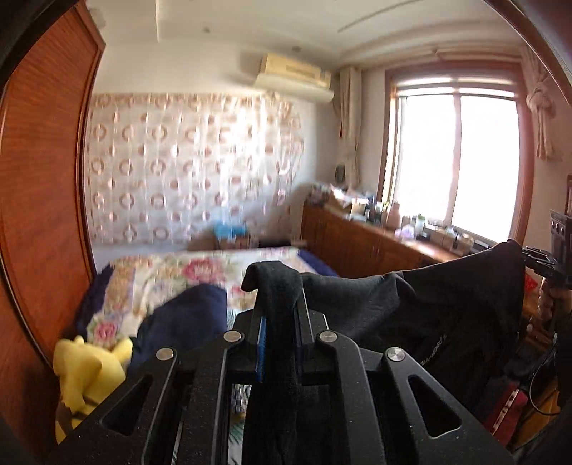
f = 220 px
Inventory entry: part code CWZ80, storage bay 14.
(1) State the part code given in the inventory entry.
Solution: Part code CWZ80
(2) Which sits closer to the camera, the spot at (x=192, y=370) or the spot at (x=362, y=259), in this frame?
Solution: The spot at (x=192, y=370)
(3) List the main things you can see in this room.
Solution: There is a bed, a yellow plush toy, a wooden sideboard with clutter on it, a window, curtains, an air conditioner, and dark cloth held by a gripper.
(4) So which is further, the bed at (x=200, y=268) or the spot at (x=355, y=163)?
Solution: The spot at (x=355, y=163)
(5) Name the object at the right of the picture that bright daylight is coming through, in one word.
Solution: Window
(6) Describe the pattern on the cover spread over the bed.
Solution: It has a floral pattern with pink or red flowers on a pale background.
(7) Need depth of the cluttered wooden sideboard at (x=361, y=247) from the camera. In m, please.
Solution: 1.73 m
(8) Between the spot at (x=445, y=143) and the spot at (x=344, y=123), which is nearer the lens?
Solution: The spot at (x=445, y=143)
